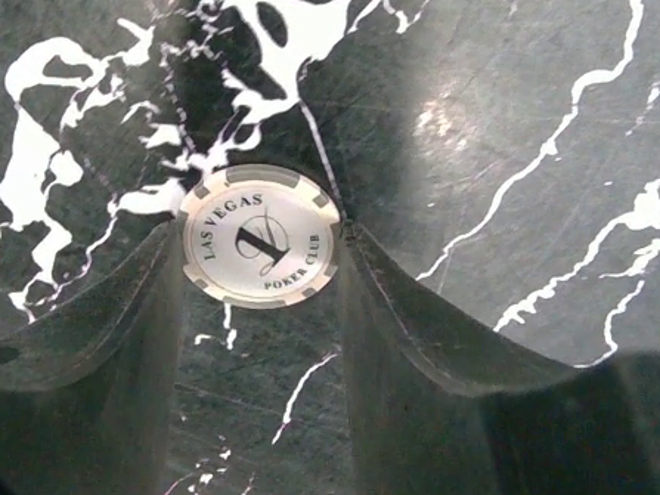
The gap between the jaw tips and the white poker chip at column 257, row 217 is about 0.006 meters.
